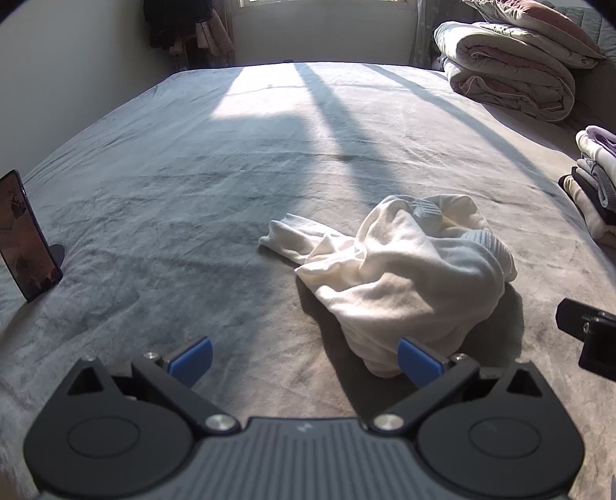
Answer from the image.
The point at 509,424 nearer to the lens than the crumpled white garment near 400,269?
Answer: yep
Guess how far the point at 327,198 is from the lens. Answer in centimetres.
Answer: The camera is 33.2 centimetres from the point at 327,198.
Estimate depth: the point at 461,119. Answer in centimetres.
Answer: Roughly 54.3 centimetres from the viewpoint.
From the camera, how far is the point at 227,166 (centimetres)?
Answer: 40.8 centimetres or so.
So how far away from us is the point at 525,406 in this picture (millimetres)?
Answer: Close to 53 millimetres.
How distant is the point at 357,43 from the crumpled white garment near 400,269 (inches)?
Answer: Estimated: 97.0 inches.
